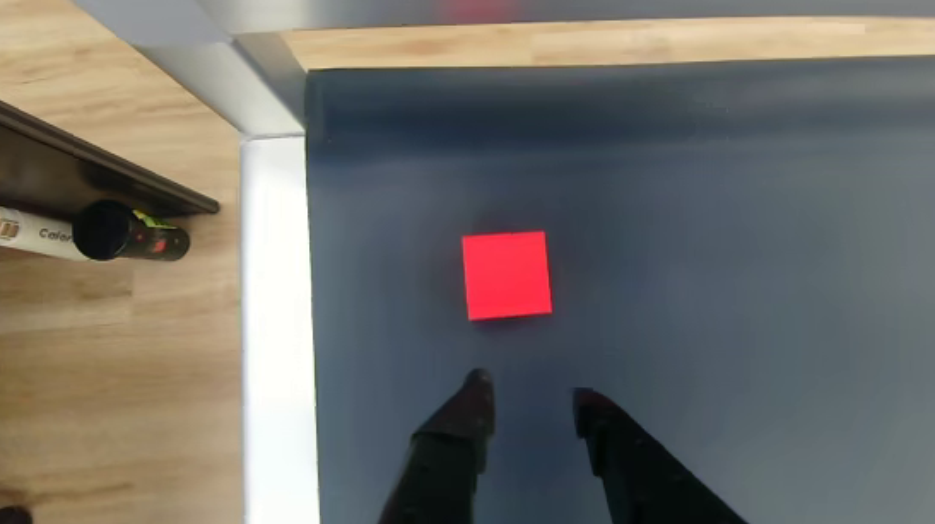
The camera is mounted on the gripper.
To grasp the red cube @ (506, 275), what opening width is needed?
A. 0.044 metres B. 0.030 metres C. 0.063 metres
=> B. 0.030 metres
